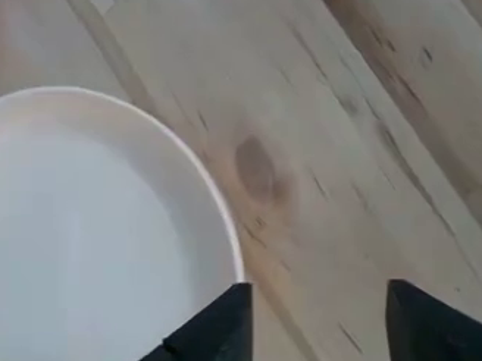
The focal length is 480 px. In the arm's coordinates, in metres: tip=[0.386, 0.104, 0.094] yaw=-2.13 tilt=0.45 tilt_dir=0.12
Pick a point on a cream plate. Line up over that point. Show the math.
Cream plate: at (62, 250)
Where the gripper would land: (368, 260)
Offset right in the picture ≈ -0.152 m
Offset up in the picture ≈ 0.002 m
Picture right, in the arm's axes = (cos(yaw), sin(yaw)) = (cos(-2.13), sin(-2.13)) = (-0.531, -0.848)
Picture up, in the arm's axes = (-sin(yaw), cos(yaw)) = (0.848, -0.531)
Move = offset right * picture right + offset up * picture up = -0.152 * (-0.531, -0.848) + 0.002 * (0.848, -0.531) = (0.082, 0.128) m
Target = tip + move = (0.386, 0.104) + (0.082, 0.128) = (0.468, 0.232) m
Length of the move = sqrt(0.082^2 + 0.128^2) = 0.152 m
Lined up before moving (within 0.02 m)? 0.152 >= 0.02, so no
